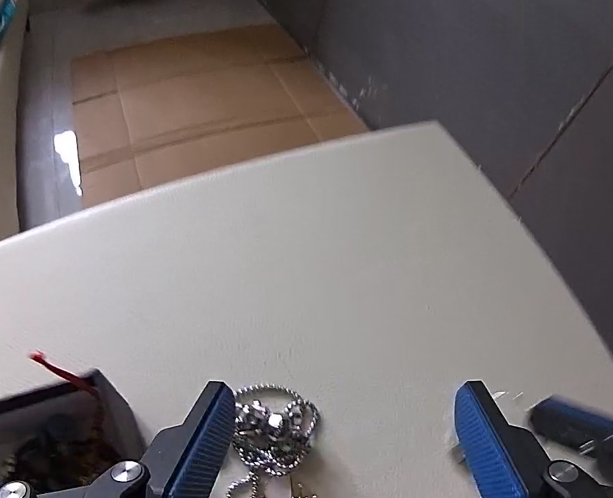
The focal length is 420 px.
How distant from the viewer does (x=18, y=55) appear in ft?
2.65

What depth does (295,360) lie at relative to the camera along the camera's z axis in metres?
0.21

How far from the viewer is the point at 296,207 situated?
0.870ft

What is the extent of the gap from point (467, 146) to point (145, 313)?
69.3 cm

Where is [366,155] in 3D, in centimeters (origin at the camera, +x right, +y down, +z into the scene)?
(4.3, -6.9, 30.2)

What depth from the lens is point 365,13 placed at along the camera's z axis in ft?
2.84

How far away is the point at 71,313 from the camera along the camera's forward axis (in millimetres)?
202

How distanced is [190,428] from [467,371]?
0.18 metres

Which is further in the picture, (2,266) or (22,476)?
(2,266)

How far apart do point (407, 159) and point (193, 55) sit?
0.99 metres

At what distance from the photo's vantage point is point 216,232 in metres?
0.24

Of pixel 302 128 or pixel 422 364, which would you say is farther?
pixel 302 128

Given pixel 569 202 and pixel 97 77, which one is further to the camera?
pixel 97 77

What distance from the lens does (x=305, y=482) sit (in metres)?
0.18

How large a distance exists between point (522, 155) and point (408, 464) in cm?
60.4

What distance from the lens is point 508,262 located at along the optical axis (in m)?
0.27

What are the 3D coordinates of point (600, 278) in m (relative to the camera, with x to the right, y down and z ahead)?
(0.465, 0.040, 0.546)

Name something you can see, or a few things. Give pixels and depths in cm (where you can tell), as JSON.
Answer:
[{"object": "cream table", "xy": [270, 281], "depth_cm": 23.4}, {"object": "open black jewelry box", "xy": [20, 458], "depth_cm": 13.2}, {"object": "silver ball-chain necklace", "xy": [274, 428]}, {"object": "dark wall", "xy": [543, 9], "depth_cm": 49.2}]
